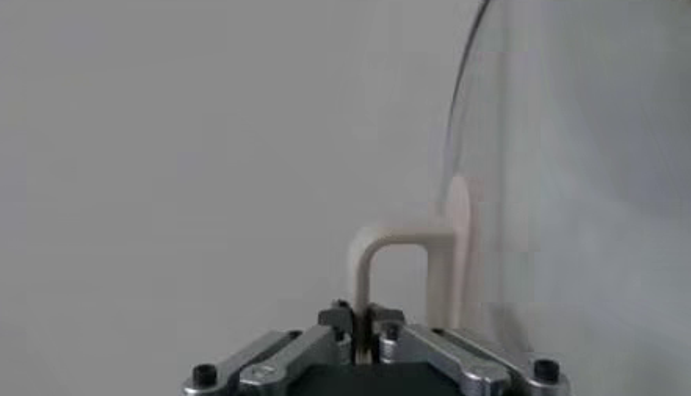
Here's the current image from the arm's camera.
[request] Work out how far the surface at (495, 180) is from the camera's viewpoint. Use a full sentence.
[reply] In this image, the depth of the surface at (495, 180) is roughly 52 cm.
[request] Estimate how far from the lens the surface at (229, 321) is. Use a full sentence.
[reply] The surface at (229, 321) is at a depth of 55 cm.
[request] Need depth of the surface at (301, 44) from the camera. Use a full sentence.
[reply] The scene depth at the surface at (301, 44) is 48 cm.
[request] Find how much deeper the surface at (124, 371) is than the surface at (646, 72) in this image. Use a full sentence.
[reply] The distance from the camera to the surface at (124, 371) exceeds that to the surface at (646, 72) by 28 cm.
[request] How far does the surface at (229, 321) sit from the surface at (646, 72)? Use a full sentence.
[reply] The straight-line distance between the surface at (646, 72) and the surface at (229, 321) is 44 cm.
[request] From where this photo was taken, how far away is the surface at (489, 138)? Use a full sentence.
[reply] The image puts the surface at (489, 138) at a depth of 51 cm.
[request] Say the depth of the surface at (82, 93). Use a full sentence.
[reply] In camera coordinates, the surface at (82, 93) has a depth of 48 cm.
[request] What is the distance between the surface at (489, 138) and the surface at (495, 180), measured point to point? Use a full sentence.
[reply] Going straight from the surface at (489, 138) to the surface at (495, 180) covers 4 cm.
